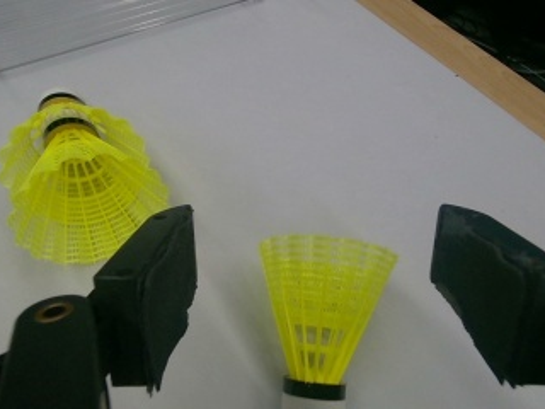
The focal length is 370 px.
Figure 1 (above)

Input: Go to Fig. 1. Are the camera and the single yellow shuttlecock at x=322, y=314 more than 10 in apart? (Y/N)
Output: N.
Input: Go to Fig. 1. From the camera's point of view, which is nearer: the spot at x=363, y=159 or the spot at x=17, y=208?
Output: The spot at x=17, y=208.
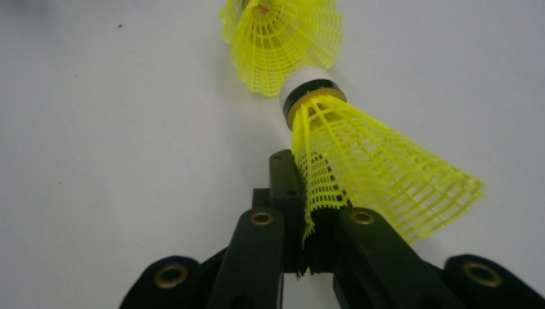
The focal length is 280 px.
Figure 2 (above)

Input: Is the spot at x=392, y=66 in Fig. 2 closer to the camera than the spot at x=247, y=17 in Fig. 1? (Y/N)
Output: Y.
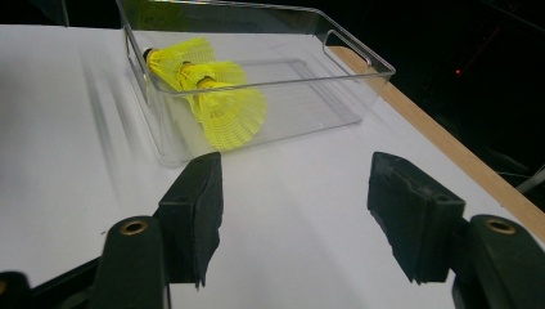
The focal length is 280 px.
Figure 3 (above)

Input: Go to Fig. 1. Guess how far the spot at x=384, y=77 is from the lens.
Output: 11.8 in.
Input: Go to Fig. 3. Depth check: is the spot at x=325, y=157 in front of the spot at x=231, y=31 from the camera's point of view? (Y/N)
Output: Y.
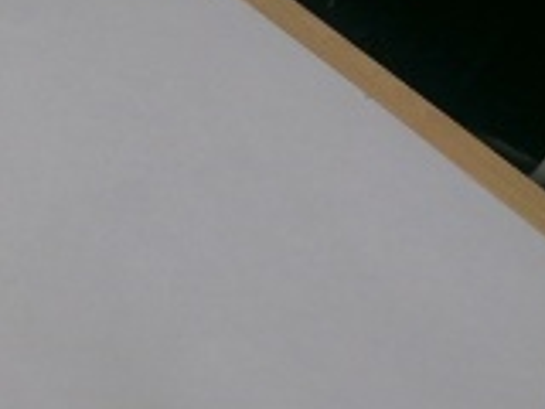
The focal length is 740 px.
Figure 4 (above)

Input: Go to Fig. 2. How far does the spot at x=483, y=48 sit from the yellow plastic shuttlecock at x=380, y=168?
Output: 7.9 in.
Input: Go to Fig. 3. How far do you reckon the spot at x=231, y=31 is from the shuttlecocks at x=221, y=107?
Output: 7.1 in.
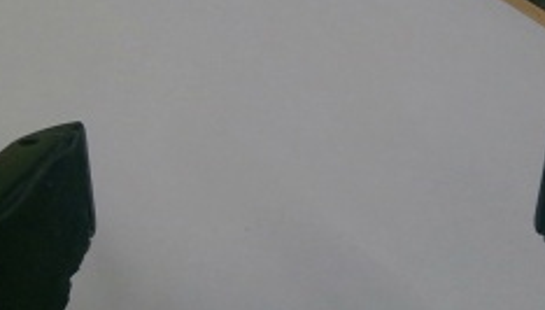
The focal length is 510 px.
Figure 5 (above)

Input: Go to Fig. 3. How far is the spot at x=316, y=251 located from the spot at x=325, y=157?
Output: 4.3 in.
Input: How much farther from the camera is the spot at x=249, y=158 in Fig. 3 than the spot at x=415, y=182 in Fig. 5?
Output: 1.8 in.
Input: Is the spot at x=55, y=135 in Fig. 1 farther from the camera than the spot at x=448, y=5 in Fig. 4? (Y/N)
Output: N.
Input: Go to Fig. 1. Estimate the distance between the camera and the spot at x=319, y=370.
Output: 5.7 in.
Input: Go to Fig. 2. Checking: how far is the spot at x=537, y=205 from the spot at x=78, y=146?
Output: 9.9 in.
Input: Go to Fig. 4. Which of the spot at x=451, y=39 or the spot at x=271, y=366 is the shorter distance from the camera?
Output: The spot at x=271, y=366.
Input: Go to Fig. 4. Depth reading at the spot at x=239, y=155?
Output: 13.8 in.
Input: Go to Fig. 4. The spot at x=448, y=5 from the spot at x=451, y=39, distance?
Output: 3.2 in.
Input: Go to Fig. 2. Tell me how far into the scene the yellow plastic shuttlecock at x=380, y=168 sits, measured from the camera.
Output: 3.6 in.
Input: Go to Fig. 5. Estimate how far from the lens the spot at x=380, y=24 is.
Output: 12.3 in.
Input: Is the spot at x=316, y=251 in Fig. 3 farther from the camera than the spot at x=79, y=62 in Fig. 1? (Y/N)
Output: N.
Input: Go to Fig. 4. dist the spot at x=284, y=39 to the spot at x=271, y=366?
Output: 10.3 in.
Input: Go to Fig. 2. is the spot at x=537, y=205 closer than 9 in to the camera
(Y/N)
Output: Y.
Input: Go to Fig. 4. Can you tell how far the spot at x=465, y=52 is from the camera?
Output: 71.5 in.
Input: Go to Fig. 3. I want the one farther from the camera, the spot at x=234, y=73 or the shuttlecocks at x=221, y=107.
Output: The spot at x=234, y=73.
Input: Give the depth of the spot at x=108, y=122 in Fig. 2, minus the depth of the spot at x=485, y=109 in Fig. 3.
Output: -52.0 in.
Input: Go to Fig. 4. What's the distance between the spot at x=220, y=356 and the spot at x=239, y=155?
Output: 4.9 in.
